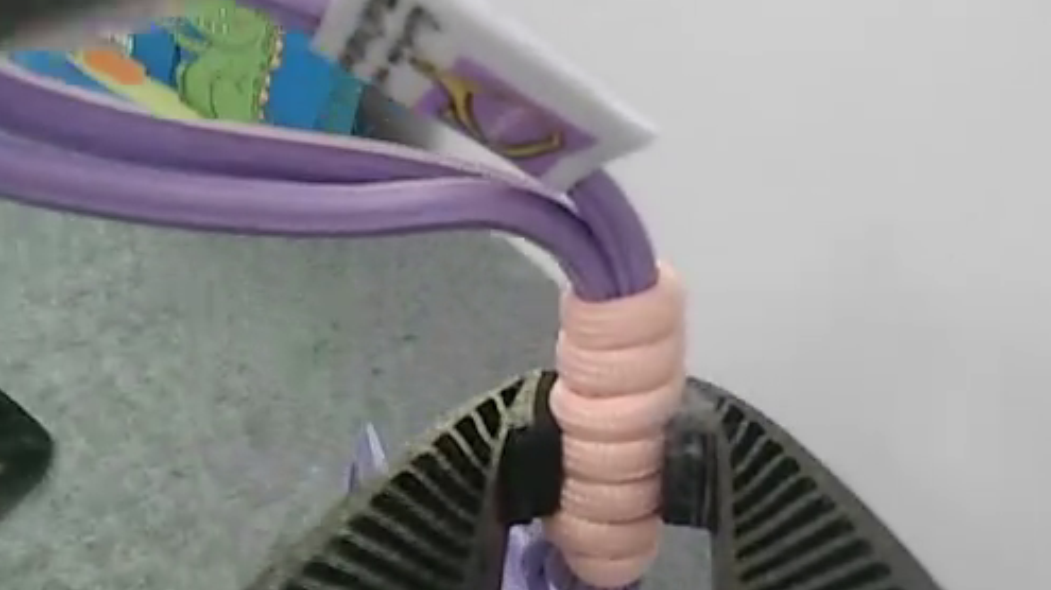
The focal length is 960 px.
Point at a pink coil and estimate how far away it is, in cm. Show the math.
Location: (621, 349)
Opposite edges: (594, 584), (628, 297)
Apparent span = √((628 - 594)² + (584 - 297)²) = 289 px
Physical span ≈ 3.8 cm
Depth = focal length · physical span / apparent span = 960 · 3.8 / 289 = 12.6 cm
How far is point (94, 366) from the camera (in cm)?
41.5
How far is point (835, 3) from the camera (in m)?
0.396
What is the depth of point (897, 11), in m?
0.383
